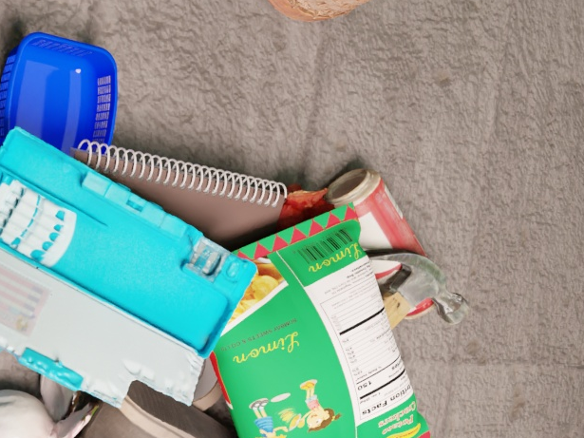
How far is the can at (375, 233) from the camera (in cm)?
93.2
